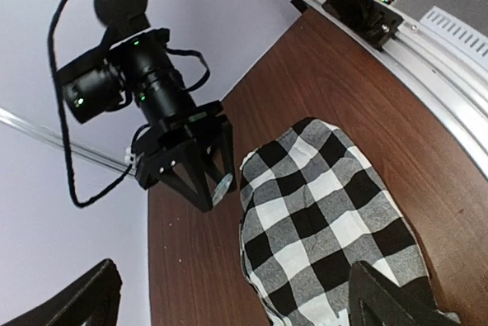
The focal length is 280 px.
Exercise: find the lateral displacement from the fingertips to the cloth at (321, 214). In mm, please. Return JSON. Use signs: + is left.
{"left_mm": -107}
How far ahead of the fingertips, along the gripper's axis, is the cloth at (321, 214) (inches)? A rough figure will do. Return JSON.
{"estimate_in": 7}
